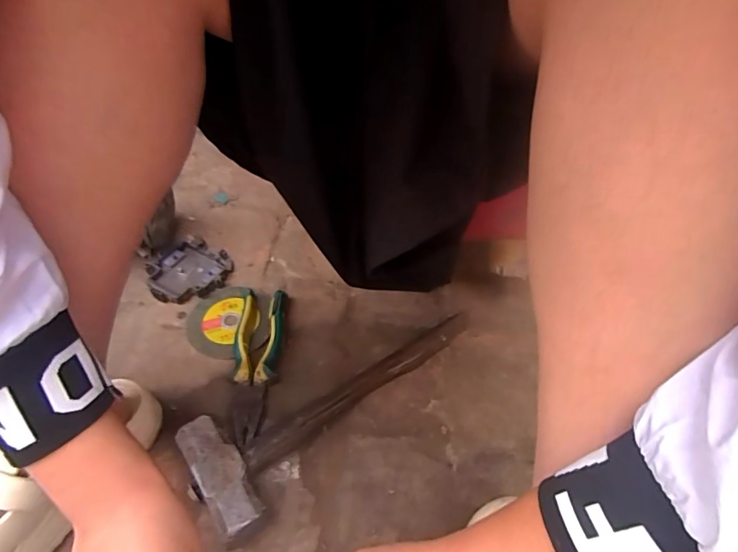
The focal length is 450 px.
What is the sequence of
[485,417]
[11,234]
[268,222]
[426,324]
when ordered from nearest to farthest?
[11,234] < [485,417] < [426,324] < [268,222]

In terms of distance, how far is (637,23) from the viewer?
0.155 metres

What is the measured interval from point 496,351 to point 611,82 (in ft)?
1.281

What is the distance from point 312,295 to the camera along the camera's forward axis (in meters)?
0.567

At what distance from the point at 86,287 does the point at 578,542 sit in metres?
0.311

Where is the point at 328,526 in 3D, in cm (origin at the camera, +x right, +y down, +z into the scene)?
(-3.5, 21.6, 38.5)

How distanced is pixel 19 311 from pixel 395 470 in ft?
1.062

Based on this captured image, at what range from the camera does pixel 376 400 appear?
1.543ft

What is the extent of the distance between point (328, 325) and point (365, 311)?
50 mm

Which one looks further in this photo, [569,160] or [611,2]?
[569,160]

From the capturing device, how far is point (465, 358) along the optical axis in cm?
51.1

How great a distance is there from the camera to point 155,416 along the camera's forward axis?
1.443 ft

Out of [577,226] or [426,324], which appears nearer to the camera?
[577,226]

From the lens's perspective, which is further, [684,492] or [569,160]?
[569,160]

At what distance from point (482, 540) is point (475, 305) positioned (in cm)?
35.0

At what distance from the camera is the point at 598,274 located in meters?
0.200

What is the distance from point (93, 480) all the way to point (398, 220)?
242 mm

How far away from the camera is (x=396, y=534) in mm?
377

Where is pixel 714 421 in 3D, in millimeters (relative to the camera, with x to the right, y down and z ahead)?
(124, 52, 160)

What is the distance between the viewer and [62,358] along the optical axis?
0.254 meters

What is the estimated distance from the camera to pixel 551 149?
0.205 metres

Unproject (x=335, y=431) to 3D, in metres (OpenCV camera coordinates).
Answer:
(-0.034, 0.158, 0.453)

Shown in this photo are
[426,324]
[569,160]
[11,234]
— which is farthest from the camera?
[426,324]
